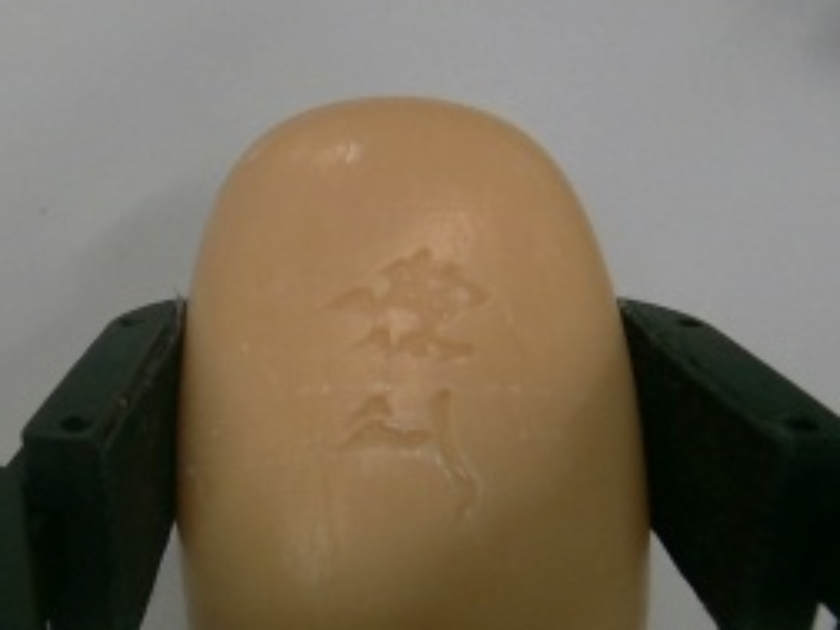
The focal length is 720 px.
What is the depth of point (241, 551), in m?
0.074
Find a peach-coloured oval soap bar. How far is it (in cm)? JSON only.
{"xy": [415, 505], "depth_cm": 7.1}
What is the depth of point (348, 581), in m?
0.070
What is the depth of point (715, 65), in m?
0.177
